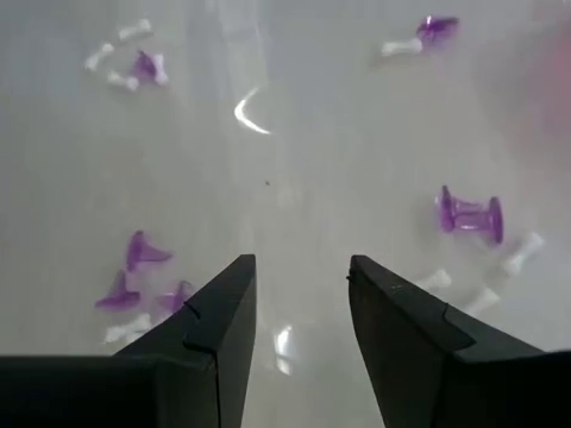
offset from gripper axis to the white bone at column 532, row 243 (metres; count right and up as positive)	0.114, -0.024
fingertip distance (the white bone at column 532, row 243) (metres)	0.139
